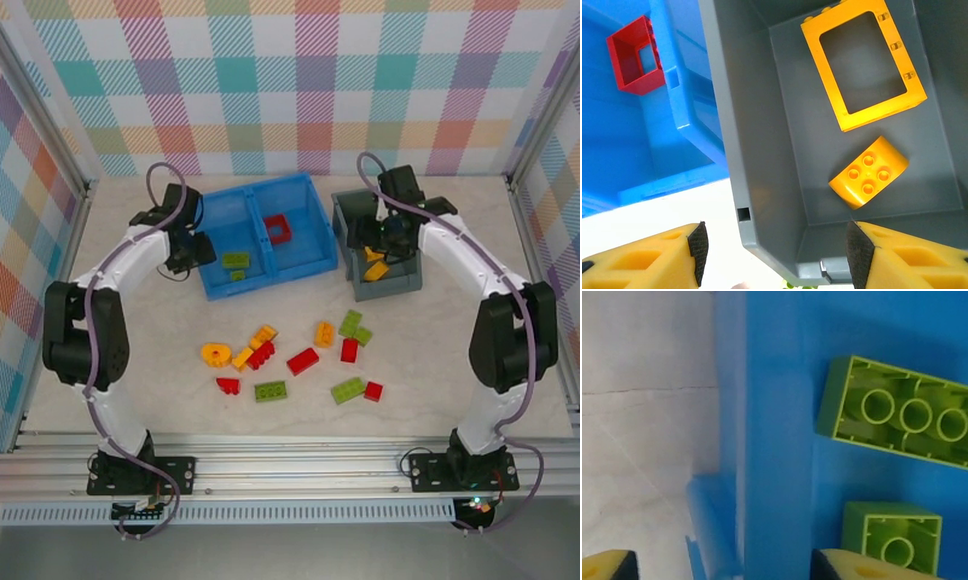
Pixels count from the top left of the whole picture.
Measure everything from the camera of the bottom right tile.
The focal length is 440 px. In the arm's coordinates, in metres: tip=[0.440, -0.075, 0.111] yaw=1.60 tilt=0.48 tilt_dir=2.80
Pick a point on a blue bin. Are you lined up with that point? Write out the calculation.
Blue bin: pixel (767, 361)
Spot straight below the gripper: (724, 572)
Error right in the picture ≈ 0.004 m
Error up in the picture ≈ 0.042 m
Picture right, in the arm's axes = (cos(yaw), sin(yaw)) = (cos(1.60), sin(1.60)) = (-0.029, 1.000)
Picture up, in the arm's axes = (-sin(yaw), cos(yaw)) = (-1.000, -0.029)
Move = error right × picture right + error up × picture up = 0.004 × (-0.029, 1.000) + 0.042 × (-1.000, -0.029) = (-0.042, 0.003) m
Target = tip + move = (0.440, -0.075) + (-0.042, 0.003) = (0.398, -0.072) m
Length of the move = √((-0.042)² + 0.003²) = 0.042 m
Lined up (within 0.02 m)? 0.042 ≥ 0.02, so no
